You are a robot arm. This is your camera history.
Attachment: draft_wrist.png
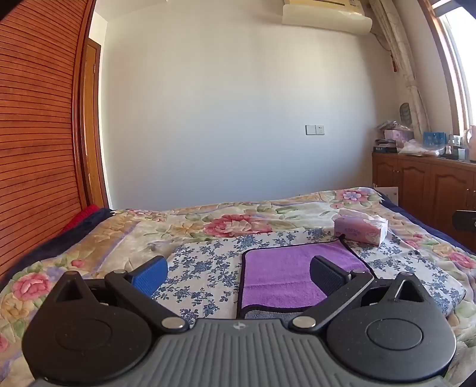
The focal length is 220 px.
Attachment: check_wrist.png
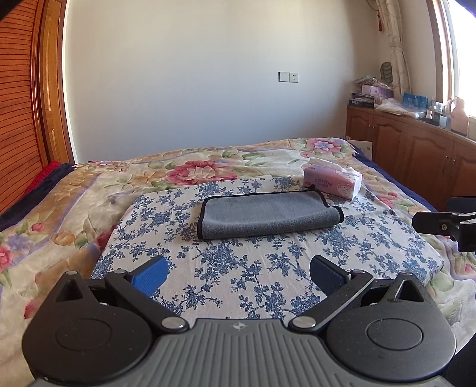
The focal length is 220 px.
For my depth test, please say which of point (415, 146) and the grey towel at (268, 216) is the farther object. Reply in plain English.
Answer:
Point (415, 146) is farther.
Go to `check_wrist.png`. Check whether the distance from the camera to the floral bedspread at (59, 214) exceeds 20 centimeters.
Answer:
Yes.
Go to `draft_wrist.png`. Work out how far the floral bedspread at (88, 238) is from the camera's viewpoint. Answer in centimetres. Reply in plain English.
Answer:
Estimated at 68 centimeters.
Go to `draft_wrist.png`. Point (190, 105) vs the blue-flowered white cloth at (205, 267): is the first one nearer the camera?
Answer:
No.
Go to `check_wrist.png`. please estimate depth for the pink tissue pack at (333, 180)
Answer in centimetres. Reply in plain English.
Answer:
Approximately 56 centimeters.
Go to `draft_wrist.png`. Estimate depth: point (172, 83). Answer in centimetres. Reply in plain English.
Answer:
Point (172, 83) sits about 165 centimeters away.
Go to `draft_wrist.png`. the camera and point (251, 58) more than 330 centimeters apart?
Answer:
No.
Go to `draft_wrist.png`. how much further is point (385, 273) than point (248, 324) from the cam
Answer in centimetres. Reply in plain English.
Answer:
35 centimeters, approximately.
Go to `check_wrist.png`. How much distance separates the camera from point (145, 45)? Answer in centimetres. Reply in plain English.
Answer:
I'd say 129 centimeters.
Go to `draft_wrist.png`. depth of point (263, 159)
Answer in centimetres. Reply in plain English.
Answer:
185 centimeters, roughly.
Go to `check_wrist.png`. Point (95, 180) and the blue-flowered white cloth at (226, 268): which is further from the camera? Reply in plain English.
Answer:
Point (95, 180) sits farther back.
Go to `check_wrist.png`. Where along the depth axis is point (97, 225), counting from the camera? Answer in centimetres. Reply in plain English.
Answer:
It's 51 centimeters away.
